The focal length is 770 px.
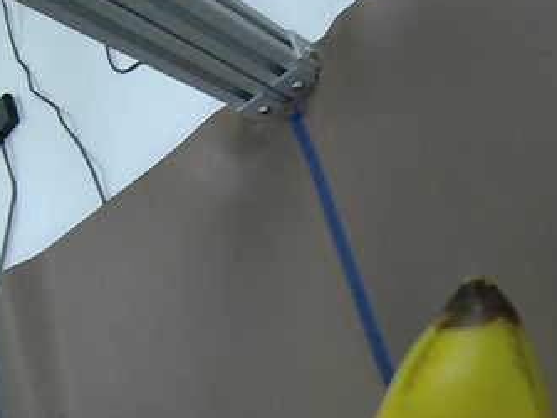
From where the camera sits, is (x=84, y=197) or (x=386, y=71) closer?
(x=386, y=71)

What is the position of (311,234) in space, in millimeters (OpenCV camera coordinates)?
(24, 18, 561)

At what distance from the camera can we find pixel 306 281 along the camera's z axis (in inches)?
21.95

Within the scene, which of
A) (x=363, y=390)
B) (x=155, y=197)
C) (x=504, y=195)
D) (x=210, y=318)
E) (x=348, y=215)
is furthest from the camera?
(x=155, y=197)

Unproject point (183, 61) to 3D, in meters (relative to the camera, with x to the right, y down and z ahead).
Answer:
(-0.061, -0.096, 0.521)

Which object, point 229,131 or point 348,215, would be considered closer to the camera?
point 348,215

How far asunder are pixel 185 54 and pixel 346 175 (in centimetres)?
13.5

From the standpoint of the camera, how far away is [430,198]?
493 mm

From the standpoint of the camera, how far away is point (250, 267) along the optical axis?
600mm

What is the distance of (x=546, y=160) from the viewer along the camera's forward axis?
44.0 cm

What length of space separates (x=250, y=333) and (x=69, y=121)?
1.583 ft

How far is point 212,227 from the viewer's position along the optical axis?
640mm

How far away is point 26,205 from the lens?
3.276ft

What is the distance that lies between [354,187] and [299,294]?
8.8 cm

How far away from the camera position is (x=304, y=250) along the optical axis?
564 millimetres

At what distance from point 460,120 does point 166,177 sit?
29.7cm

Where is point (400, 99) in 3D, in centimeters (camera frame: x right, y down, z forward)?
(8.3, -7.4, 52.4)

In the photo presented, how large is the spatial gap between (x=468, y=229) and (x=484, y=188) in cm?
2.6

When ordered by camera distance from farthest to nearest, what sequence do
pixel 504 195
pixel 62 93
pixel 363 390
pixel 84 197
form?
pixel 62 93 > pixel 84 197 > pixel 363 390 > pixel 504 195

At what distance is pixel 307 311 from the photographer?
1.809 ft

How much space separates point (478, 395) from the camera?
11.7cm

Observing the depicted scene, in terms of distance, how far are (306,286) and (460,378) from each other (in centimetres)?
43.9

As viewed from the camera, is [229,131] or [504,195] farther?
[229,131]
